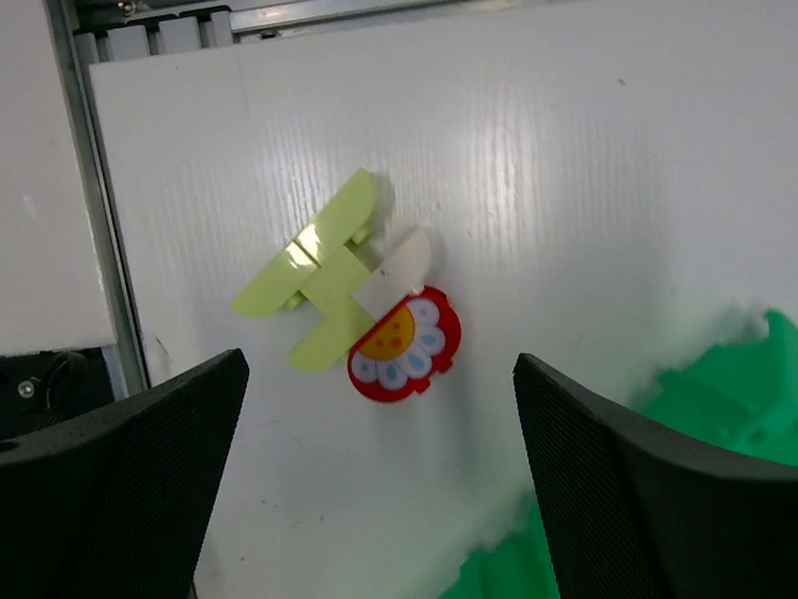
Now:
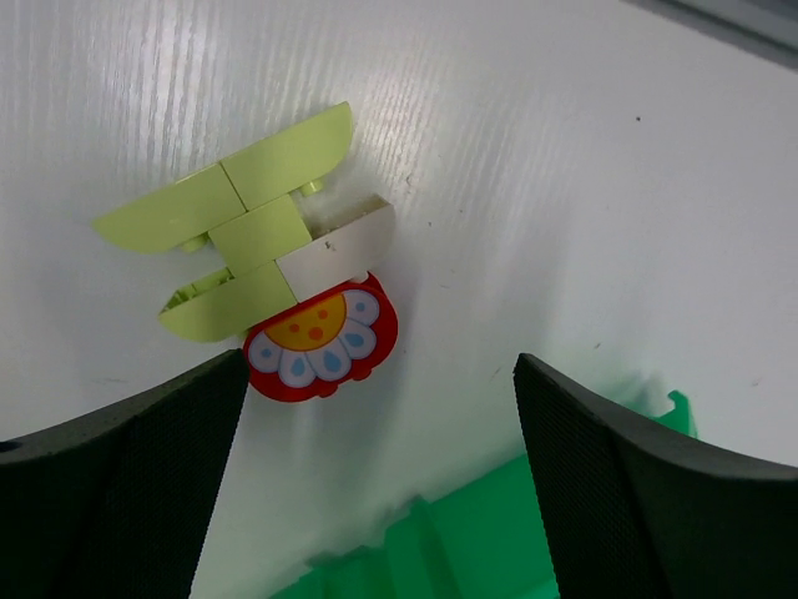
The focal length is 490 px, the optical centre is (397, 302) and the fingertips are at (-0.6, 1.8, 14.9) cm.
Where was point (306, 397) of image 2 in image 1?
[405, 395]
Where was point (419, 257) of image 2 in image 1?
[470, 263]
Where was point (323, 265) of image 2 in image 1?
[384, 288]
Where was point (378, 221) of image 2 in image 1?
[416, 243]
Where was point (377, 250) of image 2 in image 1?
[421, 265]
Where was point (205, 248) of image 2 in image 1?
[305, 302]
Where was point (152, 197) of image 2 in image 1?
[259, 277]
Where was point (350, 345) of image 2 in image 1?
[425, 344]
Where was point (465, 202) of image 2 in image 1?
[492, 207]
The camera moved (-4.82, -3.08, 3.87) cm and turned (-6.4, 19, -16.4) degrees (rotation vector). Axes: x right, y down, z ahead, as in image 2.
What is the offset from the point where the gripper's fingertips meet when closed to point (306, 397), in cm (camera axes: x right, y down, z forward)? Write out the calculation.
Same point in image 1: (405, 395)
Lens distortion: small
Without the rotation = (405, 395) rotated by (6.4, -19, 16.4) degrees = (220, 318)
Shift in x = 220 - 306 = -86 px
Pixels from centre = 220 - 397 = -177 px
Depth = (focal length * move right - pixels from centre * move ahead) / shift = (490 * (-4.82) - (-177) * 3.87) / (-86) = (-2361.8 - (-684.99)) / (-86) = -1676.81 / (-86) = 19.5 cm
Right of the camera = (x - centre x) * depth / focal length = (306 - 397) * 19.5 / 490 = -3.6 cm
Down from the camera = (y - centre y) * depth / focal length = (397 - 302) * 19.5 / 490 = 3.8 cm
Offset = (right, down, depth) - fingertips = (-3.6, 3.8, 19.5) - (-0.6, 1.8, 14.9) = (-3.0, 2.0, 4.6) cm
Between the fingers? no
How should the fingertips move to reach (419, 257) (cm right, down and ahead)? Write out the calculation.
Same point in image 1: (470, 263)
Lens distortion: small
Without the rotation = (470, 263) rotated by (6.4, -19, 16.4) degrees = (324, 206)
Shift in x = 324 - 419 = -95 px
Pixels from centre = 324 - 397 = -73 px
Depth = (focal length * move right - pixels from centre * move ahead) / shift = (490 * (-4.82) - (-73) * 3.87) / (-95) = (-2361.8 - (-282.51)) / (-95) = -2079.29 / (-95) = 21.9 cm
Right of the camera = (x - centre x) * depth / focal length = (419 - 397) * 21.9 / 490 = 1.0 cm
Down from the camera = (y - centre y) * depth / focal length = (257 - 302) * 21.9 / 490 = -2.0 cm
Offset = (right, down, depth) - fingertips = (1.0, -2.0, 21.9) - (-0.6, 1.8, 14.9) = (1.6, -3.8, 7.0) cm
Between the fingers? no
